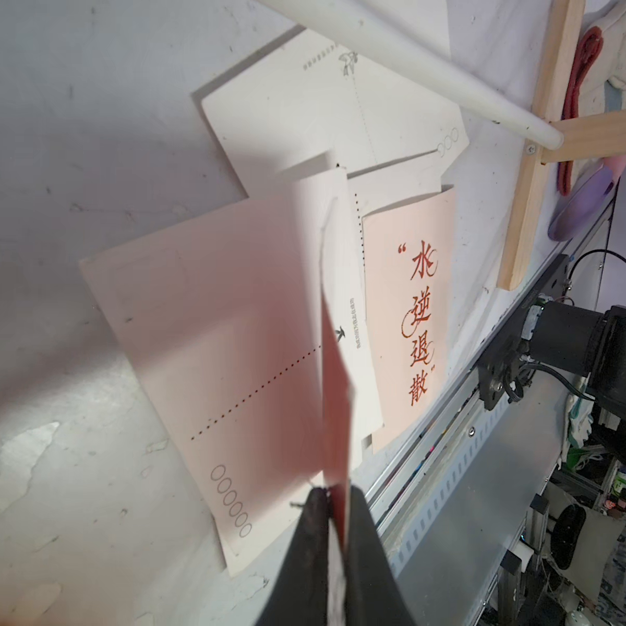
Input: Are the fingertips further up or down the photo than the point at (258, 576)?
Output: up
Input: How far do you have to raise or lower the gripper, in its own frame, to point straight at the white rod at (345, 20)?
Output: 4.5 in up
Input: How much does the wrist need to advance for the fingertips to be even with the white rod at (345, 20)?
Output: 3.3 in
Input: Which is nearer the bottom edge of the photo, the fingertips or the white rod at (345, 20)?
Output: the fingertips
